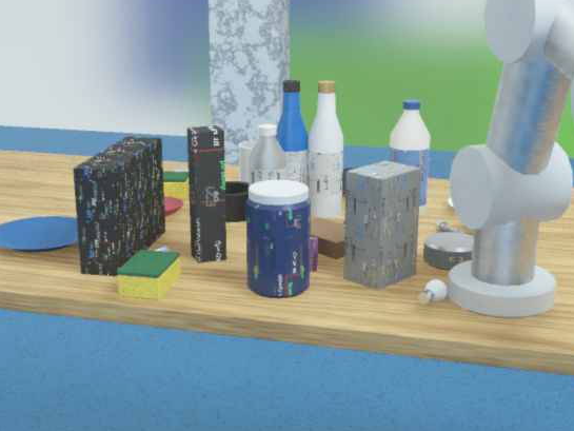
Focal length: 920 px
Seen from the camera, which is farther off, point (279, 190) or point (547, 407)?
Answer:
Point (547, 407).
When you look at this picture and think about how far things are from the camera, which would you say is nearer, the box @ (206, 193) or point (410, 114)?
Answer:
The box @ (206, 193).
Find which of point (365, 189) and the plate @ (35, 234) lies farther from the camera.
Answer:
The plate @ (35, 234).
